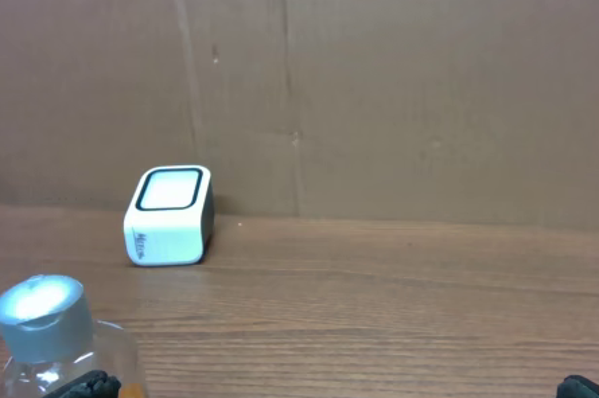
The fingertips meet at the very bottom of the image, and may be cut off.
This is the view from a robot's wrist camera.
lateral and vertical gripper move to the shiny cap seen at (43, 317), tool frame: 12.2 cm left / 3.1 cm down
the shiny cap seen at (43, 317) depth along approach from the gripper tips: 7.2 cm
